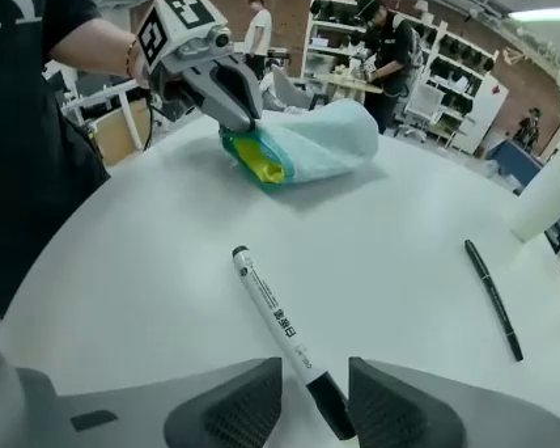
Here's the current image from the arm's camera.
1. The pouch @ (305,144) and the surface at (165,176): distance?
About 7.4 inches.
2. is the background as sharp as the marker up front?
no, it's a bit blurrier
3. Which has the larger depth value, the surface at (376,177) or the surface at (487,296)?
The surface at (376,177).
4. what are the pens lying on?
they're lying on a smooth white tabletop.
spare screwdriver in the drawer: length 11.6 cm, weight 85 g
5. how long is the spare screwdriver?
11.6 cm
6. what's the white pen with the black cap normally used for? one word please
writing
